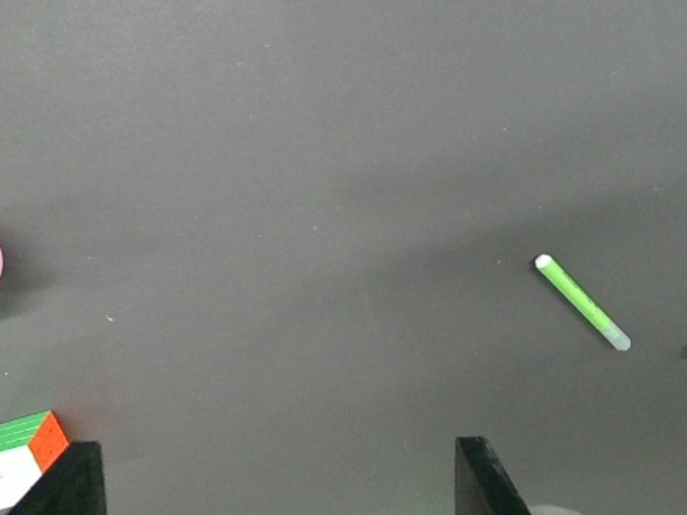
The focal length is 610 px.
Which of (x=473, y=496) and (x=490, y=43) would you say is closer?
(x=473, y=496)

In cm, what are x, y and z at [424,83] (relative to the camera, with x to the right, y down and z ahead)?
(6.9, -14.9, 51.9)

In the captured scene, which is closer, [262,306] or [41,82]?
[41,82]

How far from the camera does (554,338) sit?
0.605 m

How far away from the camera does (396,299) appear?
58.2 centimetres

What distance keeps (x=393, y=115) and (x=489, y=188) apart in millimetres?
110

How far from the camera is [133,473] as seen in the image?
24.78 inches

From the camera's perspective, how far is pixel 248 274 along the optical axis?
566mm

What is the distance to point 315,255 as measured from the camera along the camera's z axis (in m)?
0.564

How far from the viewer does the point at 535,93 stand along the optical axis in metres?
0.527

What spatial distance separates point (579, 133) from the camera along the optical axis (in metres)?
0.541

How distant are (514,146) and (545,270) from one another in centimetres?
12.0

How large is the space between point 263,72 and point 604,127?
30.2cm

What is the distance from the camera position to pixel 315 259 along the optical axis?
565 mm

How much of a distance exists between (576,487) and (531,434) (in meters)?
0.088

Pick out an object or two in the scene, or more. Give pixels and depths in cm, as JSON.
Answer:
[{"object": "colour cube", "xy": [21, 457], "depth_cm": 54.8}]

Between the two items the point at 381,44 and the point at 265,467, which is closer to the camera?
the point at 381,44

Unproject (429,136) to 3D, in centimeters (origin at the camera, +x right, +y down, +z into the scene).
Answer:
(7.5, -10.6, 53.4)
